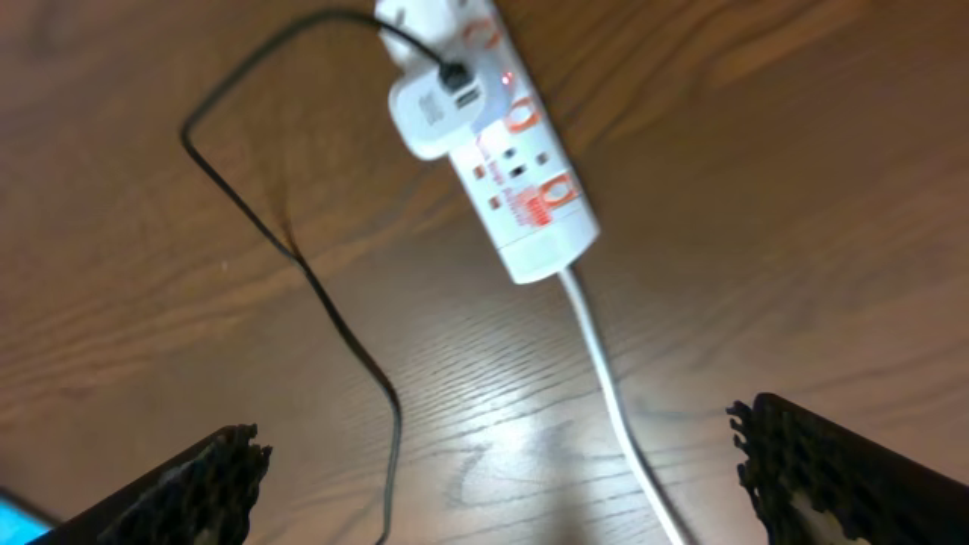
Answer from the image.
Query: What's the remaining forward stroke to the white adapter at column 486, row 127?
Result: 9.6 in
Query: Compute the lateral displacement of the white adapter at column 486, row 127 from the center of the fingertips.
Result: right 0.1 in
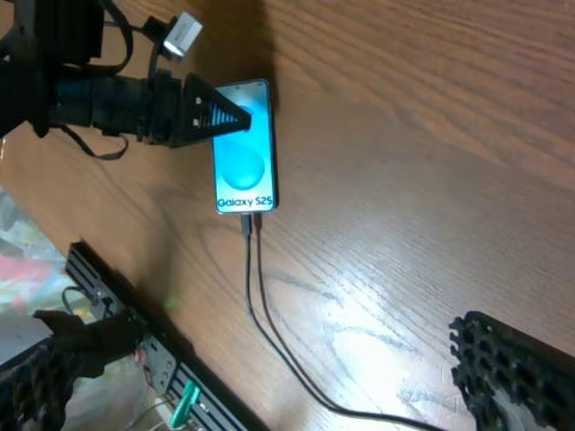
Query: What's the remaining forward stroke to the smartphone?
Result: 14.1 in
Query: Compute the lateral displacement of the smartphone from the center of the fingertips.
Result: left 0.2 in
